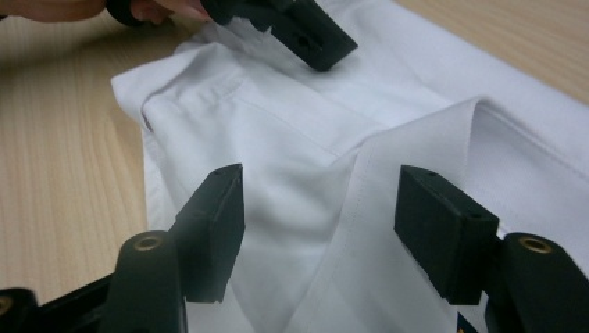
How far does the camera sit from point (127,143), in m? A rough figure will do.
0.16
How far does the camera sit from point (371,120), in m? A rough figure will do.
0.14
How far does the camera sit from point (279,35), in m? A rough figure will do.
0.14
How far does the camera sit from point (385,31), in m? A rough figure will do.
0.18
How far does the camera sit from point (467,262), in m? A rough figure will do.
0.07
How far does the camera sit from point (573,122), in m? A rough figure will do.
0.13
